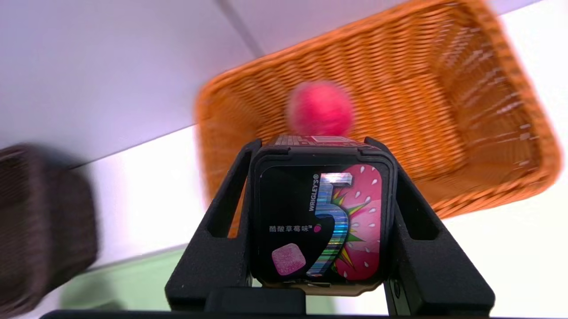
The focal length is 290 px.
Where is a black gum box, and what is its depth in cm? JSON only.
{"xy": [322, 177], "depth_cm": 7.7}
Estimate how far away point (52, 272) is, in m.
0.32
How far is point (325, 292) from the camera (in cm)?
8.1
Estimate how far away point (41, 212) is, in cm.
33.0
